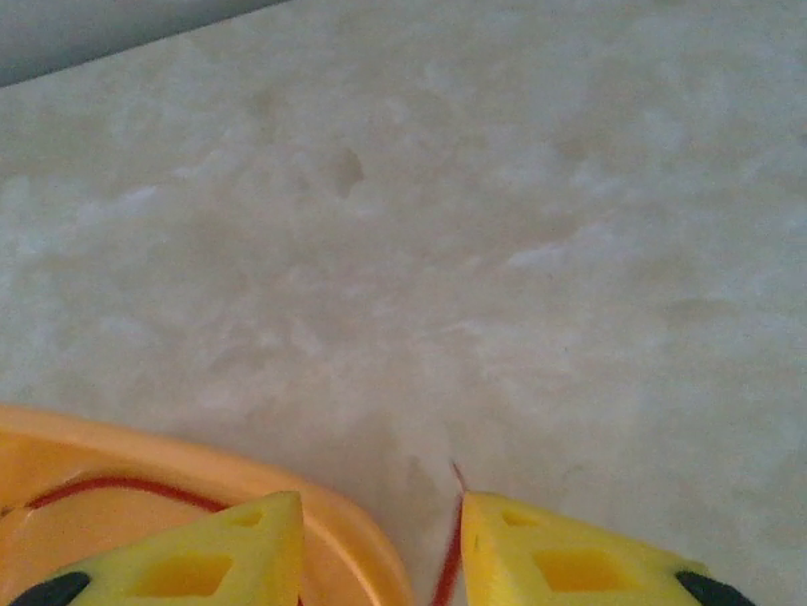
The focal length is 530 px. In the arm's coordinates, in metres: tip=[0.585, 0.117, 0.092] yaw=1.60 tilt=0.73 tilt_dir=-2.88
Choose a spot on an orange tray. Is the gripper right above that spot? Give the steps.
Orange tray: at (15, 455)
Going straight down, the gripper lands at: (429, 491)
Offset right in the picture: about -0.123 m
Offset up in the picture: about 0.011 m
Picture right, in the arm's axes = (cos(yaw), sin(yaw)) = (cos(1.60), sin(1.60)) = (-0.029, 1.000)
Picture up, in the arm's axes = (-sin(yaw), cos(yaw)) = (-1.000, -0.029)
Move = offset right * picture right + offset up * picture up = -0.123 * (-0.029, 1.000) + 0.011 * (-1.000, -0.029) = (-0.007, -0.123) m
Goal = tip + move = (0.585, 0.117) + (-0.007, -0.123) = (0.578, -0.006) m
Length of the move = sqrt((-0.007)^2 + (-0.123)^2) = 0.123 m
Lined up (within 0.02 m)? 0.123 >= 0.02, so no
